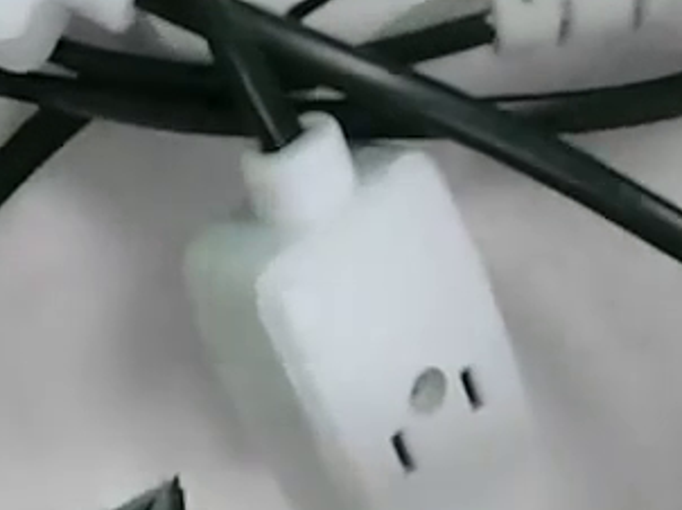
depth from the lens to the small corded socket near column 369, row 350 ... 12 centimetres
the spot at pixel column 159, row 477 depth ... 15 centimetres
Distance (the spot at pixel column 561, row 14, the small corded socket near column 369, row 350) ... 4 centimetres
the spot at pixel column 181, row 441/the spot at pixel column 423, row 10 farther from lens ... The spot at pixel column 181, row 441
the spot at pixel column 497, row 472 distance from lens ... 13 centimetres
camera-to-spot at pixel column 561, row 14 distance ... 12 centimetres
